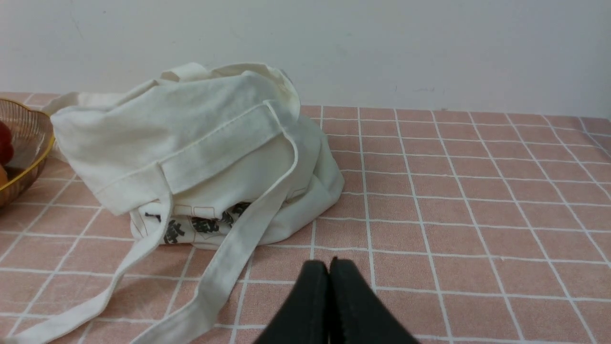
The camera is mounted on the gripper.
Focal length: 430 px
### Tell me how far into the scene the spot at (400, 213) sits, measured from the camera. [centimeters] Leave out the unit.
39.5

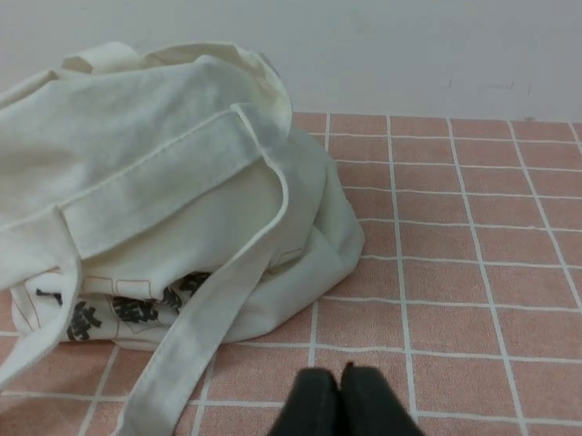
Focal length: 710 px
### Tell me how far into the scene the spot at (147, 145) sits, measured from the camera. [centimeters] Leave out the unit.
30.7

